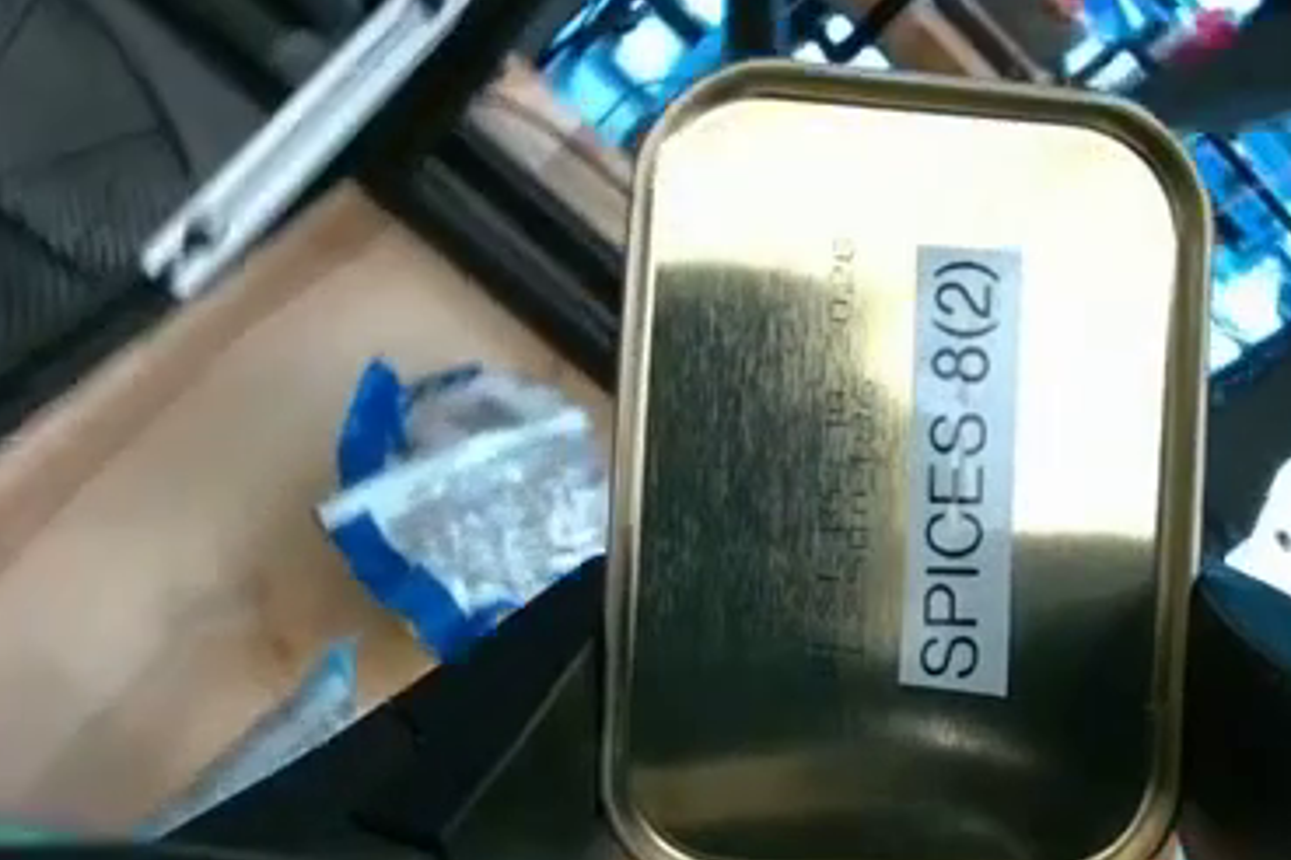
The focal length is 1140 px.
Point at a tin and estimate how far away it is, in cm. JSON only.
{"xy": [904, 491], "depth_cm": 8.9}
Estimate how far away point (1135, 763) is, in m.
0.090
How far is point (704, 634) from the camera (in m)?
0.088
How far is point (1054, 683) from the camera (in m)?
0.089
